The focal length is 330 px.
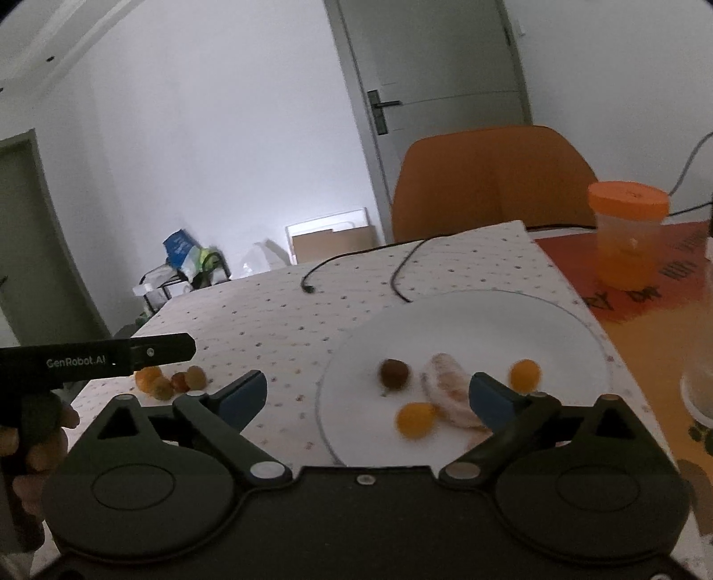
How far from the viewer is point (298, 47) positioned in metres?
1.307

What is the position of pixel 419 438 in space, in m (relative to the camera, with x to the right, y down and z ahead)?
(0.035, 0.096, 0.210)

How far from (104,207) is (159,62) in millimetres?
1109

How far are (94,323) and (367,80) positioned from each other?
8.715ft

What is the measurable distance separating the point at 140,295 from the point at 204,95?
129.9cm

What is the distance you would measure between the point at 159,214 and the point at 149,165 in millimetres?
334

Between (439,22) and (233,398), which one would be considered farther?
(439,22)

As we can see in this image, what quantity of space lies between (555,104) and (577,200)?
2.792 feet

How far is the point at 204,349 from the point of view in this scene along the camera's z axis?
40.0 centimetres

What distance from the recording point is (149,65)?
1.331 m

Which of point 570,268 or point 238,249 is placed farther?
point 238,249

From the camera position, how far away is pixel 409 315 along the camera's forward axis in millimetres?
296

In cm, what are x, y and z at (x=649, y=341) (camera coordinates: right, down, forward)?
(25.7, 4.1, 22.0)

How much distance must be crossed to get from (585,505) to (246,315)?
466 millimetres

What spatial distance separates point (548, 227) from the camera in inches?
19.20

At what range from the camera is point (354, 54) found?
1.305 metres

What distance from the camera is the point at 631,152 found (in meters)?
0.683

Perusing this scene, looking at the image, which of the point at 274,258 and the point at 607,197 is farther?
the point at 274,258

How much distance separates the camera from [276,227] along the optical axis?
1.801 m

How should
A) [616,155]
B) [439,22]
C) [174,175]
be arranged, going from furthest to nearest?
[174,175] → [439,22] → [616,155]

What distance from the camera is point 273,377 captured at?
31.5 cm

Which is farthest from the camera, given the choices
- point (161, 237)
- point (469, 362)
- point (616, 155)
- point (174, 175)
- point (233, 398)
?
point (161, 237)

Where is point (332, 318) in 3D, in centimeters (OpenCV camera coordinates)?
(-4.1, 2.5, 38.7)
